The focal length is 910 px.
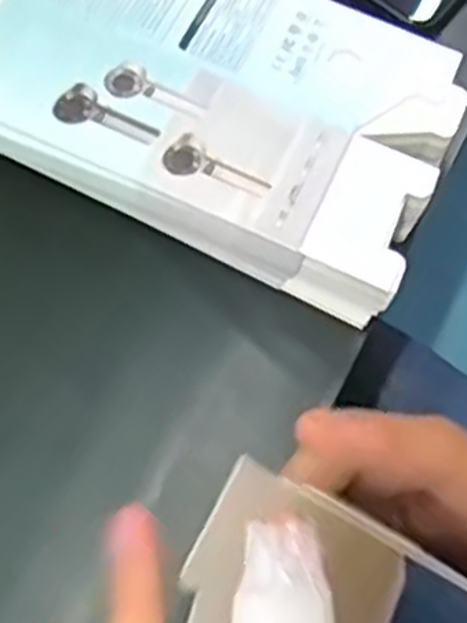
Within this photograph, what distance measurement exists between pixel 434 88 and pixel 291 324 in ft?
0.38

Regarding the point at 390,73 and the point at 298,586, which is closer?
the point at 298,586

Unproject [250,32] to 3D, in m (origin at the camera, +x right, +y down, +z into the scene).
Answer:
(0.007, -0.119, 0.379)

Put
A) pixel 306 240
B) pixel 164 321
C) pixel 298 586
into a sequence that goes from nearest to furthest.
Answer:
1. pixel 298 586
2. pixel 306 240
3. pixel 164 321

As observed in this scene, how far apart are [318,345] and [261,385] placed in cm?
2.8

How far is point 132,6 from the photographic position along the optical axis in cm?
38.2

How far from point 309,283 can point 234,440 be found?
0.07m

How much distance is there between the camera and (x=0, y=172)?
1.281 feet

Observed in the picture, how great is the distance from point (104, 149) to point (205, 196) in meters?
0.04

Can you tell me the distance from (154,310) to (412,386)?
0.793 ft

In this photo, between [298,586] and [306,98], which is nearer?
[298,586]

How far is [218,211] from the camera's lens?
35.1 centimetres

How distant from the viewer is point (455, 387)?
580 mm

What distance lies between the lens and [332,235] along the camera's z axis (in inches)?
13.74

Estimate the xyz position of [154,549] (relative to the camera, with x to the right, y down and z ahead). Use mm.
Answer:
(-17, 52, 215)

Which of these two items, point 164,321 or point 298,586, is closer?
point 298,586

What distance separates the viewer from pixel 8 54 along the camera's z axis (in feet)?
1.23

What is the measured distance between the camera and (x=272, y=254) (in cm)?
35.5

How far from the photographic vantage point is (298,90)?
36.8 cm

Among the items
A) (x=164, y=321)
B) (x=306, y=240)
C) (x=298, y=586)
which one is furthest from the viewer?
(x=164, y=321)

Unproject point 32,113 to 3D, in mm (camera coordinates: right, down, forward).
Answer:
(-81, -79, 363)

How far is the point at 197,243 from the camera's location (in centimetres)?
38.1

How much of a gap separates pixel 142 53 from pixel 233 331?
0.401ft
